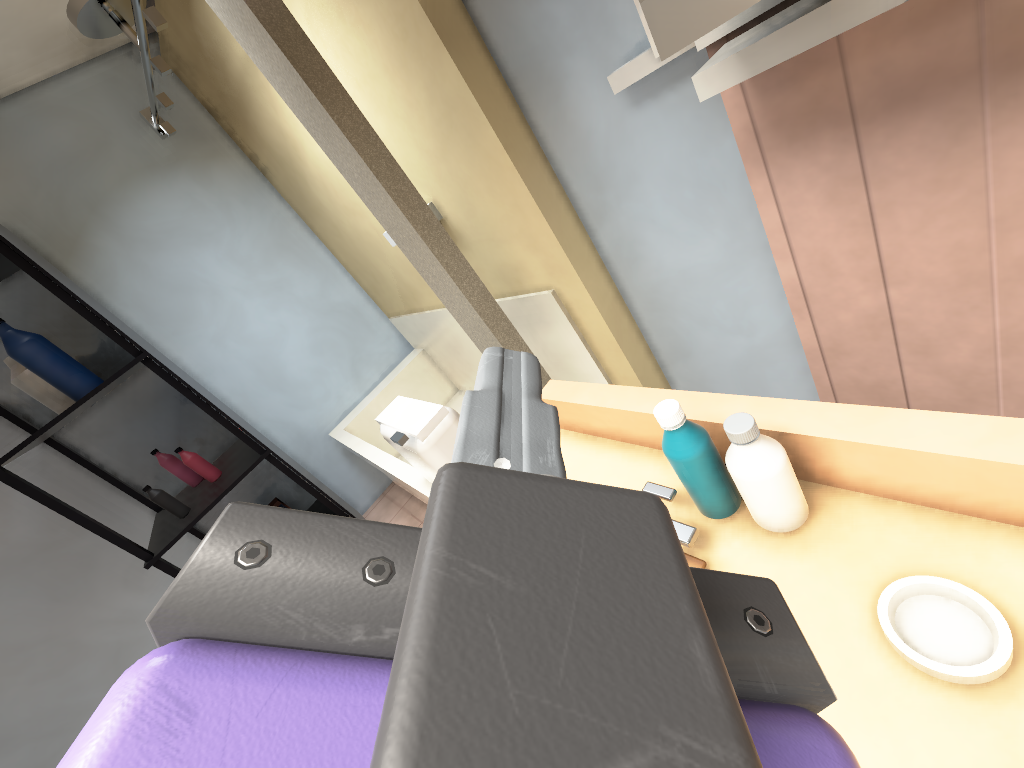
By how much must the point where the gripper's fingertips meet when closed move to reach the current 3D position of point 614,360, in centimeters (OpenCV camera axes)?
(40.3, -9.1, 153.6)

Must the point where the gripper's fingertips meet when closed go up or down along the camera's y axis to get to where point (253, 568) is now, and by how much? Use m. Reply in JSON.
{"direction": "down", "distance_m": 0.026}

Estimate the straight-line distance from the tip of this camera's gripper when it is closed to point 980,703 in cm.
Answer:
46.7

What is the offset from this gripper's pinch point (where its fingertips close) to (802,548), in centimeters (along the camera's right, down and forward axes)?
(32.1, 18.1, 31.7)

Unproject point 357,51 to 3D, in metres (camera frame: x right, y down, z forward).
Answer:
(-0.475, -1.022, 1.334)

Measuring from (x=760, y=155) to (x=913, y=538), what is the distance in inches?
29.85

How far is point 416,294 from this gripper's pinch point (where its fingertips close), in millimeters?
2349

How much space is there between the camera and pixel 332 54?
4.630 feet

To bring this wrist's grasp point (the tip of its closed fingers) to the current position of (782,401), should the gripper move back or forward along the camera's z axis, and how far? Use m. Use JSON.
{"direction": "forward", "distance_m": 0.360}

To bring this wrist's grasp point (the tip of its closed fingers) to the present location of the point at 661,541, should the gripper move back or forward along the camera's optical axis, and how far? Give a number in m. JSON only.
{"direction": "back", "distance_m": 0.107}

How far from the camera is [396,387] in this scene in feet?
9.28

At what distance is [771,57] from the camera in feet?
2.01

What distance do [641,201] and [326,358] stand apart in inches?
85.97

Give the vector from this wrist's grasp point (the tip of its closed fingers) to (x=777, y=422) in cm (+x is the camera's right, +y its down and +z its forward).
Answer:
(30.9, 4.5, 34.3)

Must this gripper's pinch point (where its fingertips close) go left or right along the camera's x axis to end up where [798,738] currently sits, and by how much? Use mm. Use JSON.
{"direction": "right", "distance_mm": 40}

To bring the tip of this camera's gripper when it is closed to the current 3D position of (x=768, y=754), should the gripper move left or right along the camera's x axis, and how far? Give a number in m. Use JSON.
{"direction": "right", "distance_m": 0.035}

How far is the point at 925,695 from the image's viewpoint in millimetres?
349

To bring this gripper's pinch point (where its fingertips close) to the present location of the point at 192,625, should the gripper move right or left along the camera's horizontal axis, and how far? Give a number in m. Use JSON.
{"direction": "left", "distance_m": 0.037}

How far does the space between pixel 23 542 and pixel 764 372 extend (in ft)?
10.69

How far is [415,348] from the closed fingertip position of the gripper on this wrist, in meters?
2.96
